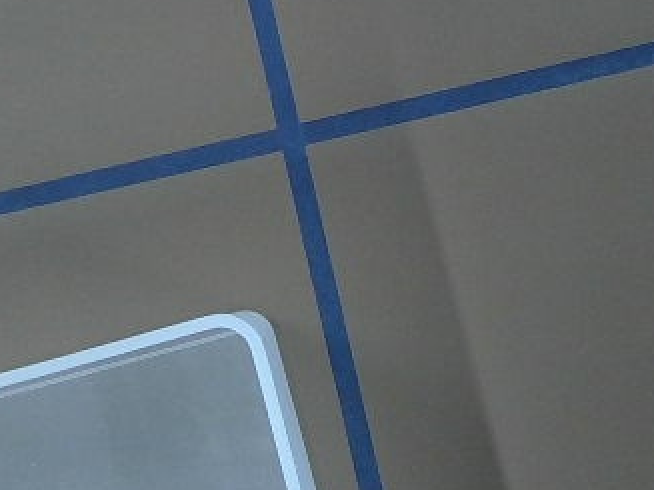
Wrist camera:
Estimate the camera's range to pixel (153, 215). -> Approximately 39.9 centimeters
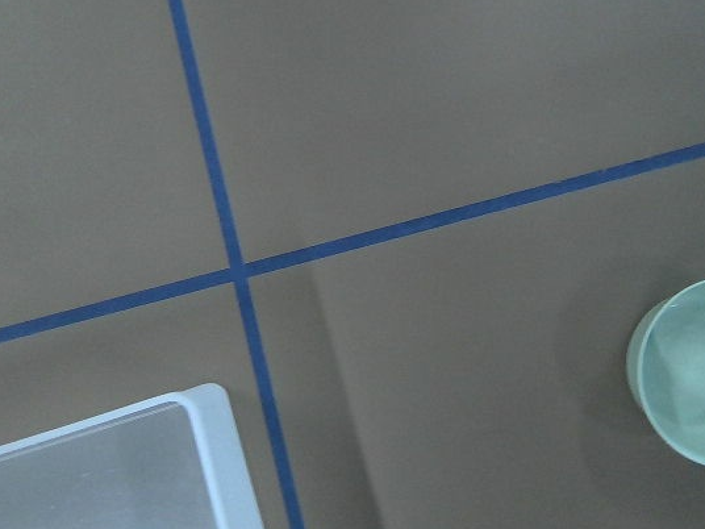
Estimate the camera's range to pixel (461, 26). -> Approximately 43.2 centimeters
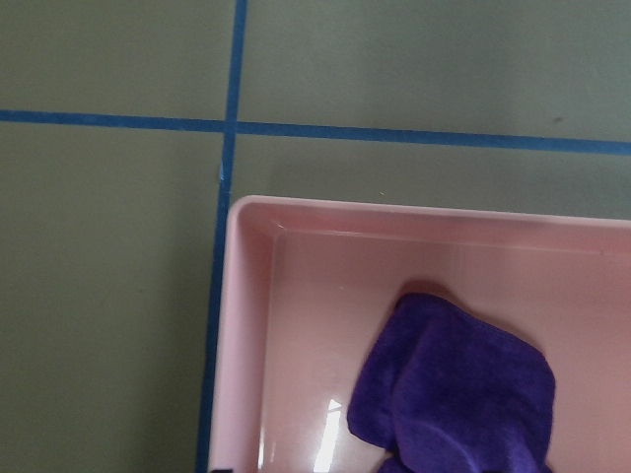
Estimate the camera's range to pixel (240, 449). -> Approximately 30.4 centimeters
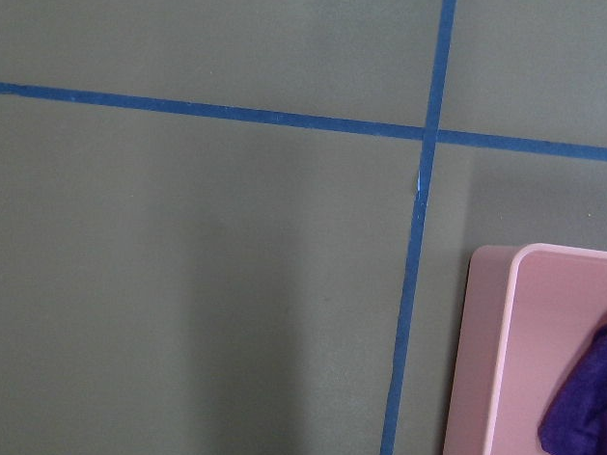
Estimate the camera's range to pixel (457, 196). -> Approximately 34.6 centimeters
